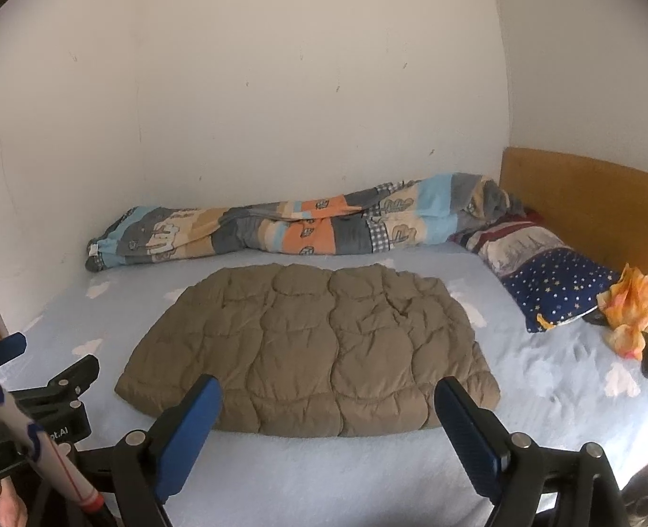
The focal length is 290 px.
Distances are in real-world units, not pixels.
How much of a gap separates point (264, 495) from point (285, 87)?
1.486 meters

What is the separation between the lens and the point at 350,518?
0.734 ft

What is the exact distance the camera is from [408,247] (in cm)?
97.6

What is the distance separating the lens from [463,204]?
898 millimetres

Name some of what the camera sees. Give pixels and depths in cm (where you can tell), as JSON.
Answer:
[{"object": "wooden headboard", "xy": [617, 207]}, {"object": "rolled patterned quilt", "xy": [285, 230], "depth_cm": 98.0}, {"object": "orange cloth", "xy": [636, 311]}, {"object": "starry pillow", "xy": [555, 287], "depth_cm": 53.7}]

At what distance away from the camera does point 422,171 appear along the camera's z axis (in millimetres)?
1341

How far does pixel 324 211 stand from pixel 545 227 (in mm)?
879

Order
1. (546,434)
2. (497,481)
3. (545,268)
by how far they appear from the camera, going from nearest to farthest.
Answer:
(497,481)
(546,434)
(545,268)

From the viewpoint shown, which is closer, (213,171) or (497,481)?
(497,481)

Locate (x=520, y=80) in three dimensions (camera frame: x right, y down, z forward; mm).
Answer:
(967, -964, 1007)

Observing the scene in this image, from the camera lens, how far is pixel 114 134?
110.1cm

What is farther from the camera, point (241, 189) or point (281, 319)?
point (241, 189)

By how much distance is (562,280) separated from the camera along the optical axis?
0.538 m

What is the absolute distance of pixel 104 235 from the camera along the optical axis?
1015mm

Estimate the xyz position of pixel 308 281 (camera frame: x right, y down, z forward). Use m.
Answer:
(-0.026, 0.031, 0.492)

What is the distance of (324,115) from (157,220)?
2.931 feet

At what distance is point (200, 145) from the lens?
4.405ft

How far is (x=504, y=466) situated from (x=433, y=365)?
11.31 inches
